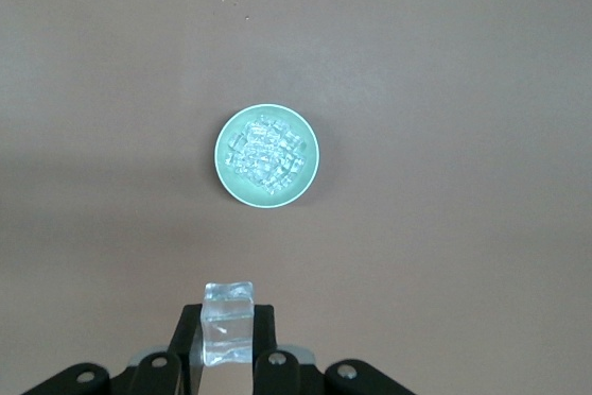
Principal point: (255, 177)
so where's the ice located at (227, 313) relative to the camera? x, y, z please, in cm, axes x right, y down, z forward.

-1.0, 4.7, 14.3

